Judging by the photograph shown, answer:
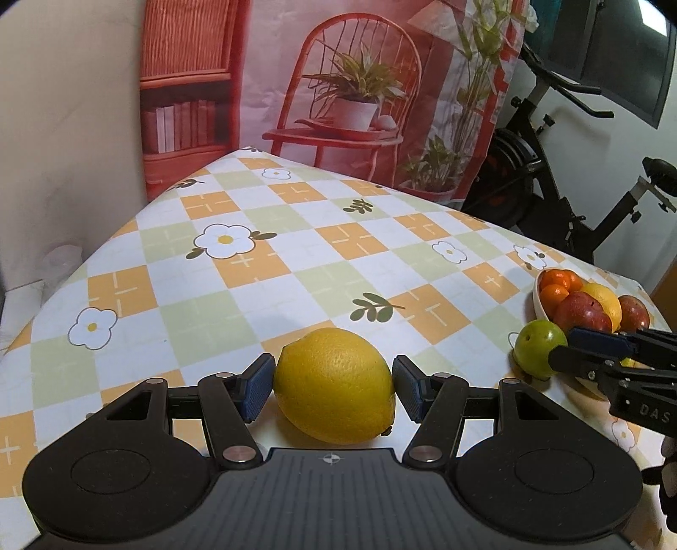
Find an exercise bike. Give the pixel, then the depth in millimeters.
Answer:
(554, 218), 1053 millimeters

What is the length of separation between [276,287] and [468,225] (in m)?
0.301

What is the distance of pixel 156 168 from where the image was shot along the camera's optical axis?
56.8 cm

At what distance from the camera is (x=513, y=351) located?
22.9 centimetres

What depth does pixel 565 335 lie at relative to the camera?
0.210 m

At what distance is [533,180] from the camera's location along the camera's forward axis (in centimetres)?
112.0

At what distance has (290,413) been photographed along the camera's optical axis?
133 millimetres

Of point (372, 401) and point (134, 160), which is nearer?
point (372, 401)

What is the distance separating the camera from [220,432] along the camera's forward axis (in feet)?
0.220

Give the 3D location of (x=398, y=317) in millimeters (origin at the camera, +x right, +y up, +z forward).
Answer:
(52, -25, 245)

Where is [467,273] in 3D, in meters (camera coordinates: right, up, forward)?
(0.142, 0.013, 0.313)

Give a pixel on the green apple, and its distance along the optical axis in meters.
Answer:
[540,353], 0.198 meters

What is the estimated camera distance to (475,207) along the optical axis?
134.8cm

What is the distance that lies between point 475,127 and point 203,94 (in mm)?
979

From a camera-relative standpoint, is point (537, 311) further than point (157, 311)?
Yes

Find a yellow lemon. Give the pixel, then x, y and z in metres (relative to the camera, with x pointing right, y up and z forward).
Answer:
(334, 385), at (0.001, -0.040, 0.124)

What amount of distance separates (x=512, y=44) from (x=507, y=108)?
327 mm

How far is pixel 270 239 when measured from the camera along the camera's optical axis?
0.289m

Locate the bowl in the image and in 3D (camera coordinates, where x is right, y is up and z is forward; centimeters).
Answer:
(537, 303), at (19.7, -1.7, 25.9)

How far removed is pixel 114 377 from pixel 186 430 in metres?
0.061

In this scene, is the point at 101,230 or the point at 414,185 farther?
the point at 414,185
